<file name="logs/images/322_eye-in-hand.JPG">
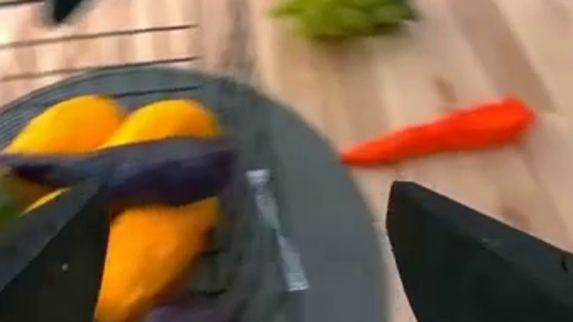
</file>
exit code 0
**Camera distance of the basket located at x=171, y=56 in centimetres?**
48.9 centimeters

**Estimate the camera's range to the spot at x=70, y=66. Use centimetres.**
47.7 centimeters

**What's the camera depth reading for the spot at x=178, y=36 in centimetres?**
50.8 centimeters

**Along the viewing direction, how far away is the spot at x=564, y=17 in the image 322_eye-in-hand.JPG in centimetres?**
53.9 centimeters

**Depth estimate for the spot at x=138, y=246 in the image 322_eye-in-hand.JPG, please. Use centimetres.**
31.6 centimeters

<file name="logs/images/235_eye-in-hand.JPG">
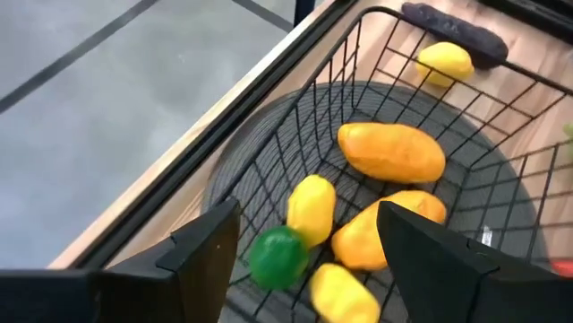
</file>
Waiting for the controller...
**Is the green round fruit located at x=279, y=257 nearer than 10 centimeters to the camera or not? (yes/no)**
No

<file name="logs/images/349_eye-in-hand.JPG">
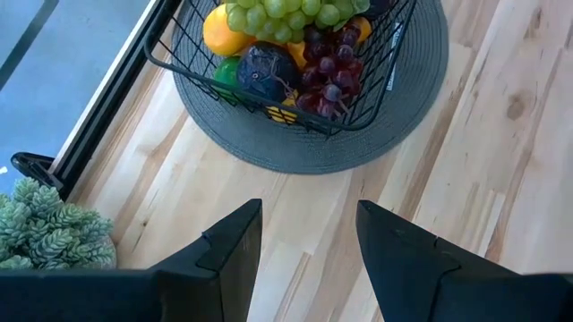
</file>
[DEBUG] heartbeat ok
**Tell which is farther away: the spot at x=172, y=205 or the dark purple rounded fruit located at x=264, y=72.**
The spot at x=172, y=205

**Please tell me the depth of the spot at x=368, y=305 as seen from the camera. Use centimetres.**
32.6 centimeters

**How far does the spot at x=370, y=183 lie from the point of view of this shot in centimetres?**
35.0 centimeters

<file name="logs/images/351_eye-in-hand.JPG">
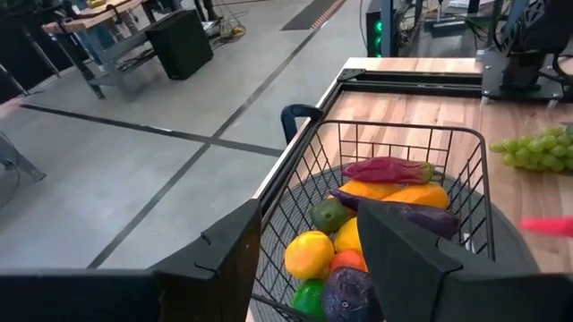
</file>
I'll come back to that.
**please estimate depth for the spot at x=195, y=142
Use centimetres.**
226.6 centimeters

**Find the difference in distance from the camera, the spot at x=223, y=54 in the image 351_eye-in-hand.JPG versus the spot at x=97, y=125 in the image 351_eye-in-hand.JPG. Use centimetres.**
72.5 centimeters

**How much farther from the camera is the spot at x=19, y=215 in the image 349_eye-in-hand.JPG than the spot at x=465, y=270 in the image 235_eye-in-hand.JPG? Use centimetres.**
16.7 centimeters

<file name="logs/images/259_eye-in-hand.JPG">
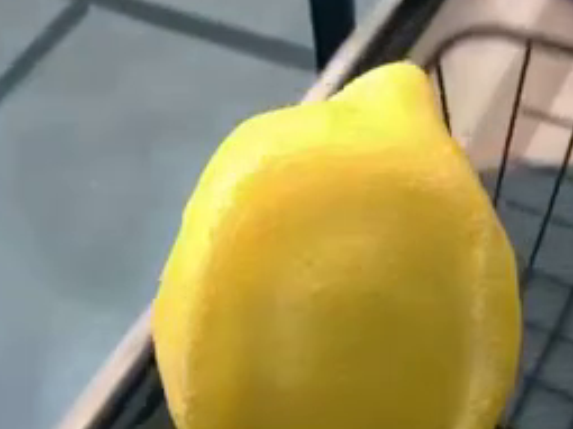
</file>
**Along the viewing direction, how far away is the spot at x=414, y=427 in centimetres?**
8.1 centimeters

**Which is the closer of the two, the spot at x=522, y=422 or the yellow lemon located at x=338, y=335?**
The yellow lemon located at x=338, y=335

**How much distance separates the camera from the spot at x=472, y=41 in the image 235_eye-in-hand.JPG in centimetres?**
39.0 centimeters

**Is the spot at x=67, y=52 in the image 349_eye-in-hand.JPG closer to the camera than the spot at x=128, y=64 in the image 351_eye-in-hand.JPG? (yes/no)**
Yes

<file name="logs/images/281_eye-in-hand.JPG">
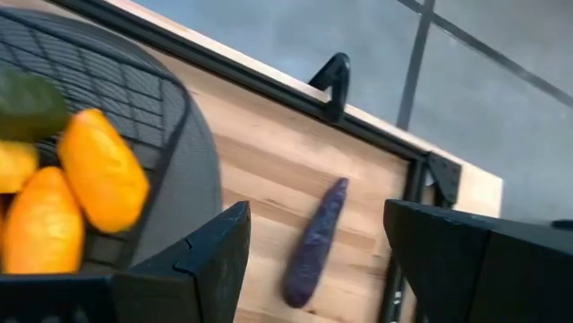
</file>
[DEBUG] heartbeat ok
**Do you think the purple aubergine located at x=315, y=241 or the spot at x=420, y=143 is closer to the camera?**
The purple aubergine located at x=315, y=241

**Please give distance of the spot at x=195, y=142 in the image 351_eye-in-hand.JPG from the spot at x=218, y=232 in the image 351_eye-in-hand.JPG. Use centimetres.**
230.8 centimeters

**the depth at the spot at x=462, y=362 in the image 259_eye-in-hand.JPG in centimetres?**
8.0 centimeters

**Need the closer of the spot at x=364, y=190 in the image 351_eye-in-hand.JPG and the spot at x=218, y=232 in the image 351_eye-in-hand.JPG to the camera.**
The spot at x=218, y=232 in the image 351_eye-in-hand.JPG

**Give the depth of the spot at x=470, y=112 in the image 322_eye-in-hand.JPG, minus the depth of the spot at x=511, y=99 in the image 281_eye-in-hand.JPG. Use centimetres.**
-146.6 centimeters

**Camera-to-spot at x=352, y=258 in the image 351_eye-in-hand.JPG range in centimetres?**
33.3 centimeters

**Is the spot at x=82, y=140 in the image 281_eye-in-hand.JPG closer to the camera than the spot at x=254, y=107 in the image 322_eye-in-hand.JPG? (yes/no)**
Yes

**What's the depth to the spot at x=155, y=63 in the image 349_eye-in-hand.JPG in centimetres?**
25.8 centimeters

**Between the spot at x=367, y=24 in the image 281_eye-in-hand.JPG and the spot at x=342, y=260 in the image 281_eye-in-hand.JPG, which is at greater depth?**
The spot at x=367, y=24 in the image 281_eye-in-hand.JPG

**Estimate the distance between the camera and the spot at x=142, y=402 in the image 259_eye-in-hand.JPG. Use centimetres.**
35.5 centimeters

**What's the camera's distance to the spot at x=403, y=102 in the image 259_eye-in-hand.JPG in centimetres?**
9.1 centimeters

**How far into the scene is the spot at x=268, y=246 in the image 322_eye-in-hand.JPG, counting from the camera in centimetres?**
37.9 centimeters

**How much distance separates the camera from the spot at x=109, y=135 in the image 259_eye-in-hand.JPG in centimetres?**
170.7 centimeters

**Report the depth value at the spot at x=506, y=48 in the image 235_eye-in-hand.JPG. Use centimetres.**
38.4 centimeters

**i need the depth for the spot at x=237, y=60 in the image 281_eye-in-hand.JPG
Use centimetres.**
35.7 centimeters

